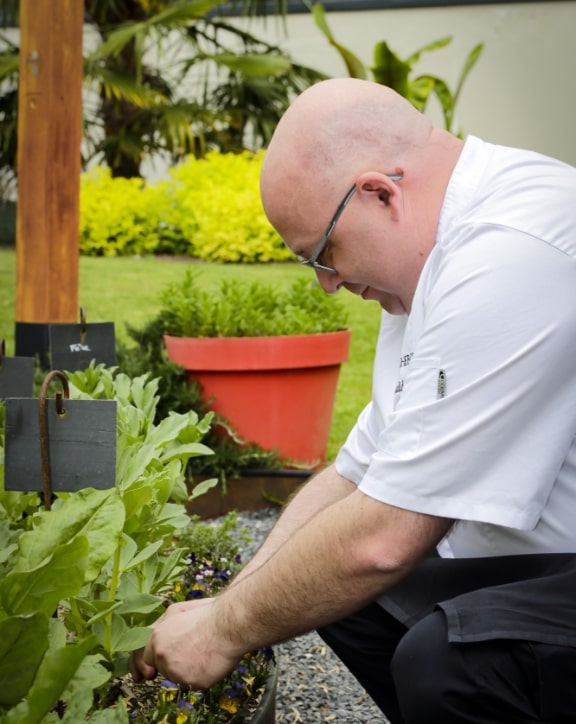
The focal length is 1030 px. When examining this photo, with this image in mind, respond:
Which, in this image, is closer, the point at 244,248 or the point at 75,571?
the point at 75,571

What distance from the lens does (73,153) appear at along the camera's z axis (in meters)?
3.41

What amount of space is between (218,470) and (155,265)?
318cm

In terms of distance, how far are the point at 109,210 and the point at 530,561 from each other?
545 cm

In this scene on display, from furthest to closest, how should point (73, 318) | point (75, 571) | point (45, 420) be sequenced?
point (73, 318) → point (45, 420) → point (75, 571)

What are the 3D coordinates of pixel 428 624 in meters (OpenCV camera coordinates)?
(0.20, 0.38, 1.49)

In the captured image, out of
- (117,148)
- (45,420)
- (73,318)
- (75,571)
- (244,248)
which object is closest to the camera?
(75,571)

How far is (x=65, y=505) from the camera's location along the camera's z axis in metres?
1.36

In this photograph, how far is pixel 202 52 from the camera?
25.5ft

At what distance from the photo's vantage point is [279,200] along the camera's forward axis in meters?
1.64

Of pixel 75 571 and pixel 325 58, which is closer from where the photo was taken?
pixel 75 571

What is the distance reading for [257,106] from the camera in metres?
8.57

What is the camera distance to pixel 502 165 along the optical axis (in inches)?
61.0

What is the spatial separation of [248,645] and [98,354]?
98 cm

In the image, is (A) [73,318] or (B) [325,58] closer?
(A) [73,318]

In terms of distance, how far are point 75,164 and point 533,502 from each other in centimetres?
247

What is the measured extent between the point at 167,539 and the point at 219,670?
1.84 feet

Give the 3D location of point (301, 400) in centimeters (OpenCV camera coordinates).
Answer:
(5, 14, 381)

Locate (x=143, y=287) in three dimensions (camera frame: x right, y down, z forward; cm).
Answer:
(-86, -44, 612)

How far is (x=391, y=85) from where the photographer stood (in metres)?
5.92

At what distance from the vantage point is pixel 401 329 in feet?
6.15

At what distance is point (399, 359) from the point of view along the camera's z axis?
188cm

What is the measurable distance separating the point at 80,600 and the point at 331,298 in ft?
8.61
